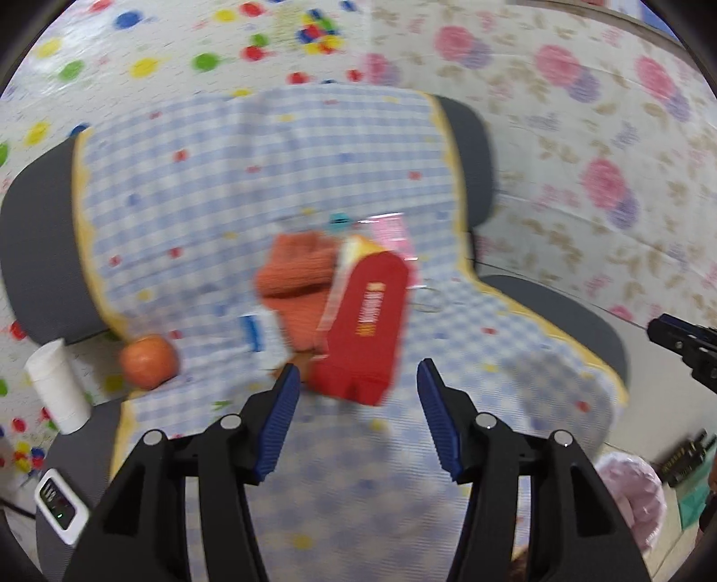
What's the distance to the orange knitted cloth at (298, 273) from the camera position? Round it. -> Roughly 25 cm from the viewpoint.
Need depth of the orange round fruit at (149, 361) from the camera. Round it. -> Its depth is about 26 cm.
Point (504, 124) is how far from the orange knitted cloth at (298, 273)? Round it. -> 57 cm or so.
